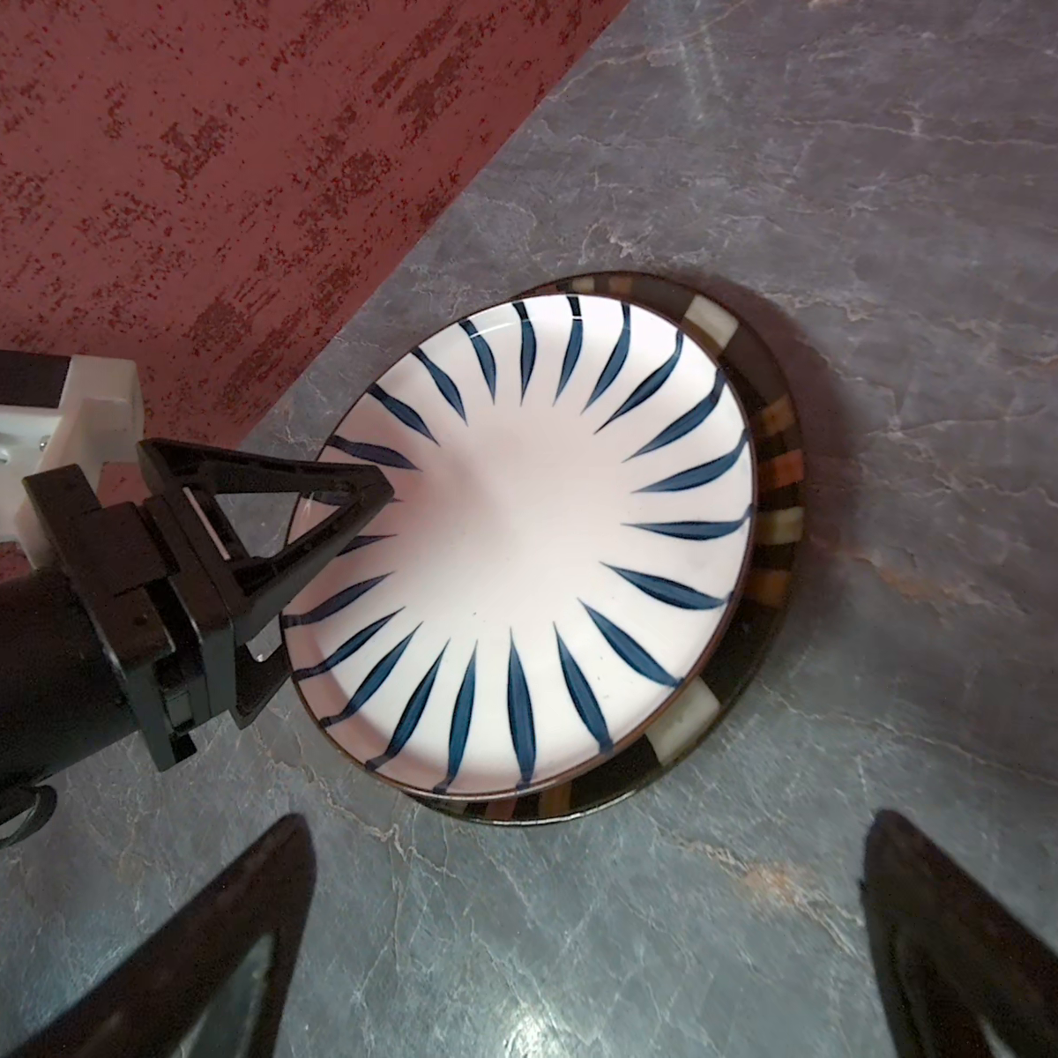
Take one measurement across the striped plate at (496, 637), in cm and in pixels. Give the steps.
Physical size ≈ 19.6 cm
Edges: (467, 799), (582, 296)
Apparent size = √((582 - 467)² + (799 - 296)²) = 516 px
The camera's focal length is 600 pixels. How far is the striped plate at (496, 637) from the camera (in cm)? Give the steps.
Distance = focal length × physical size / apparent size = 600 × 19.6 / 516 = 22.8 cm
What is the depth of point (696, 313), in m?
0.248
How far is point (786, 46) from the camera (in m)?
0.322
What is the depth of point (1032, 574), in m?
0.185
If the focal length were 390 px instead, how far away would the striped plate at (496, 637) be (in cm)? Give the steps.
Distance = focal length × physical size / apparent size = 390 × 19.6 / 516 = 14.8 cm
